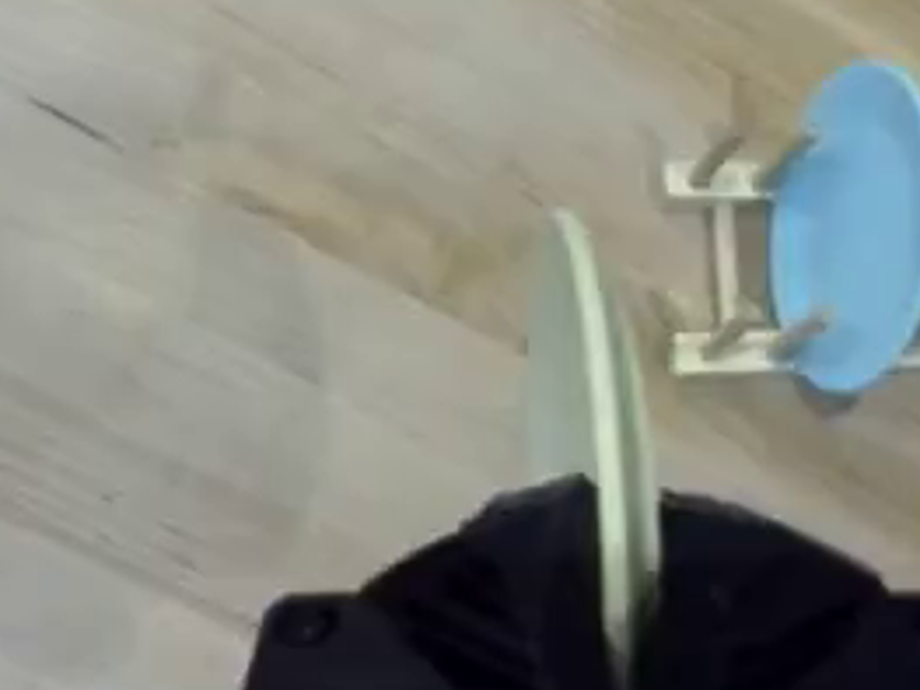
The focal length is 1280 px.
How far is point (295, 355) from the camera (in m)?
0.467
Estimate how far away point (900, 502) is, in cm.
50.5
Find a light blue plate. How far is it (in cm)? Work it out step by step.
Position in the image: (858, 222)
Opposite edges: (835, 390), (881, 64)
Size in the image = √((881 - 835)² + (390 - 64)²) = 329 px
Physical size ≈ 11.1 cm
Distance from the camera = focal length × physical size / size in the image = 1280 × 11.1 / 329 = 43.2 cm
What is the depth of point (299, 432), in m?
0.463
